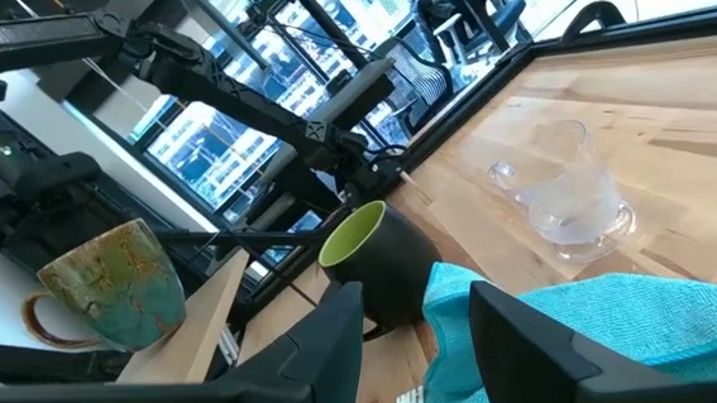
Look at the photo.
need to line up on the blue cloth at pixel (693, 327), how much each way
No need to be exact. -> Right by 14 centimetres and down by 6 centimetres.
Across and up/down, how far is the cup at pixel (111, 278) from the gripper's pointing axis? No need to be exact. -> Move 27 centimetres to the left and 12 centimetres down.
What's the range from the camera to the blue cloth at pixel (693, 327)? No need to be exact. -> 20 centimetres.
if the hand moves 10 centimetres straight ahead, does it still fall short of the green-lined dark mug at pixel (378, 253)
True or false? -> True.
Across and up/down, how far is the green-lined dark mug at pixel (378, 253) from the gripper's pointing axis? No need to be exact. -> Left by 1 centimetre and down by 9 centimetres.
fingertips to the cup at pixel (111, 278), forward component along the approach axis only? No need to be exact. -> 24 centimetres.
